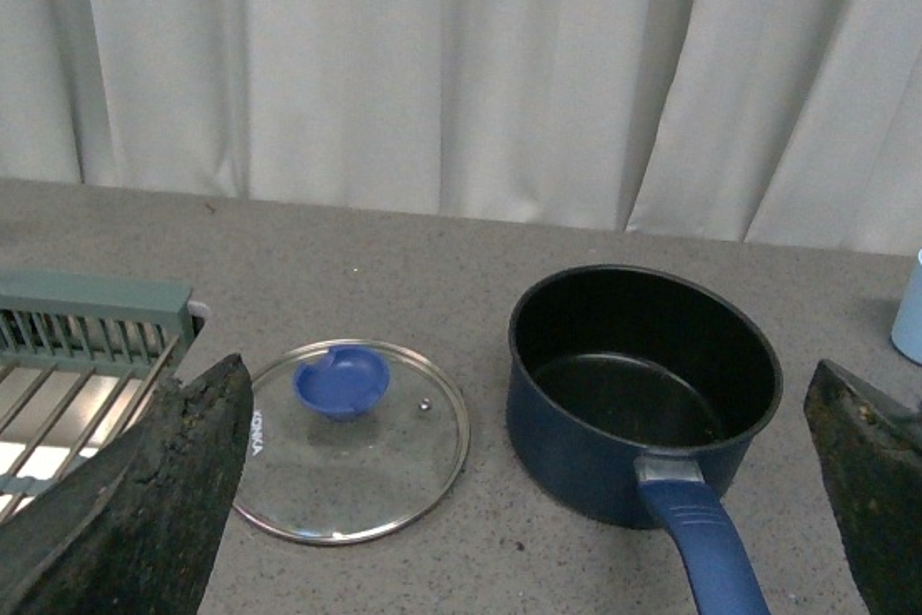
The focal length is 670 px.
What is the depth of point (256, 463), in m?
0.431
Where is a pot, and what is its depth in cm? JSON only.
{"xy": [647, 385], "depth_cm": 50.2}
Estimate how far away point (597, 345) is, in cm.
52.1
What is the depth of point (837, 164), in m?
0.641
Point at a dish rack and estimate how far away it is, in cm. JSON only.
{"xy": [55, 360], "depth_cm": 58.7}
